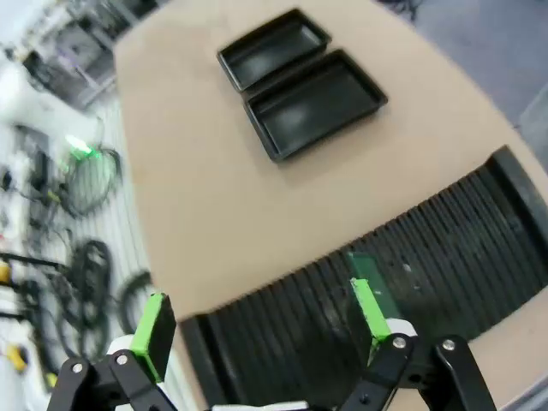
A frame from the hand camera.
So how far away from us is the spot at pixel (69, 324) in this picture in mm? Digits only. 651
So how far away from us is the spot at pixel (68, 32) in this picture in mm? Digits only. 2158
So how far away from us is the spot at pixel (106, 267) in this picture in mm? Digits only. 662
So how far away from us is the spot at pixel (293, 366) in this picture in mm? Digits only. 336
So how far away from us is the spot at pixel (158, 29) in this picture in mm? Digits only. 719
So how far away from us is the spot at pixel (413, 85) in this picture in mm? Digits only. 417
What's the camera's distance to the spot at pixel (75, 98) in mm? Digits only. 2462
Tell me how far it is between the spot at pixel (68, 32) and the spot at pixel (293, 366). I need it in mm. Digits only. 3351
